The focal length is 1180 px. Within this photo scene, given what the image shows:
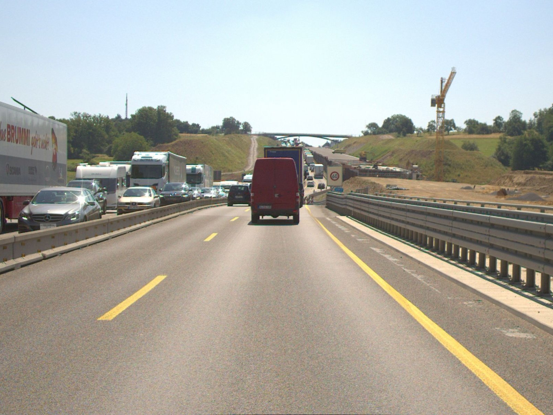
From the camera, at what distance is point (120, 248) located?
28.3m

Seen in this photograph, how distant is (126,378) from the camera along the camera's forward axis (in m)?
9.59

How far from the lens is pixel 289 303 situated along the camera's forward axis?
1574cm

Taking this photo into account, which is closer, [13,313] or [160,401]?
[160,401]

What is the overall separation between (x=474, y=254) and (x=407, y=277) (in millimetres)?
3457

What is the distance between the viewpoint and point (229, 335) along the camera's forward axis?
12.4 metres

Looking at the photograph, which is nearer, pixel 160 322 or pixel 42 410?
pixel 42 410

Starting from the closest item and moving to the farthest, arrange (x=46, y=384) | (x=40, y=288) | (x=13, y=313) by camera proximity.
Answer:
(x=46, y=384) < (x=13, y=313) < (x=40, y=288)

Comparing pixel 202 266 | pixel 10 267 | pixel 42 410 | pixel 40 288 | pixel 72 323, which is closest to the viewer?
pixel 42 410

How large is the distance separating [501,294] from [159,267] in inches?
310

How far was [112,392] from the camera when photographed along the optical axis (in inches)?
348

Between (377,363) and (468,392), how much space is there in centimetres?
157

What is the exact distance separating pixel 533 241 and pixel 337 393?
818 centimetres

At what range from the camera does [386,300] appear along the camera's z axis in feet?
53.1

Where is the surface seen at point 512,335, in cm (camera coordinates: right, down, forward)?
(248, 135, 1246)

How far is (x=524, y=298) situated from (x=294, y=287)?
3.82m

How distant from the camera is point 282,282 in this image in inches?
755

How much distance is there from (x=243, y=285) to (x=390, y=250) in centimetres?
1055

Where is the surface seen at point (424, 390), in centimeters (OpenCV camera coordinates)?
(112, 138, 898)

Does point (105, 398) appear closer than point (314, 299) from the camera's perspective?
Yes

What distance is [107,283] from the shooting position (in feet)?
61.1

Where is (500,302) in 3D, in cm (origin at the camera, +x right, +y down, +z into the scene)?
(303, 128, 1597)

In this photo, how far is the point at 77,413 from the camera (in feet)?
26.5
